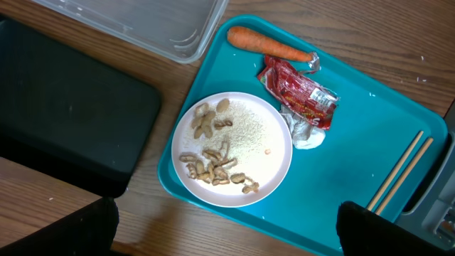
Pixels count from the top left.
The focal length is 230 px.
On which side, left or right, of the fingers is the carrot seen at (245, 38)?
Easy: right.
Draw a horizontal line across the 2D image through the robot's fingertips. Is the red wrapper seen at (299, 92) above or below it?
The red wrapper seen at (299, 92) appears above the robot's fingertips in the 2D image.
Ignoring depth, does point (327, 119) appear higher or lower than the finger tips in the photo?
Point (327, 119) is higher in the photo.
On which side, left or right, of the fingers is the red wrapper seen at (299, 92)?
Easy: right.
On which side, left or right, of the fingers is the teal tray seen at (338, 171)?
Easy: right.
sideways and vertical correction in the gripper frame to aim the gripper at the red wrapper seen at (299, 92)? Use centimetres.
It's 10.7 centimetres right and 3.2 centimetres down in the gripper's frame.
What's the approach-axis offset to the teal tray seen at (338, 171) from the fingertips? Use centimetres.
About 25.1 centimetres, forward only.
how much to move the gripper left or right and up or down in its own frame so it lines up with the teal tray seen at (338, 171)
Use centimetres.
To center the teal tray seen at (338, 171) on the tool axis, the gripper moves 19.0 centimetres right and 16.7 centimetres down.
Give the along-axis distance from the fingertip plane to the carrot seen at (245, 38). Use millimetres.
269 millimetres in the pointing direction.
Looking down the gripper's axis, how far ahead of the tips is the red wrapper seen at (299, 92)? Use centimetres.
Estimated 26.4 centimetres.
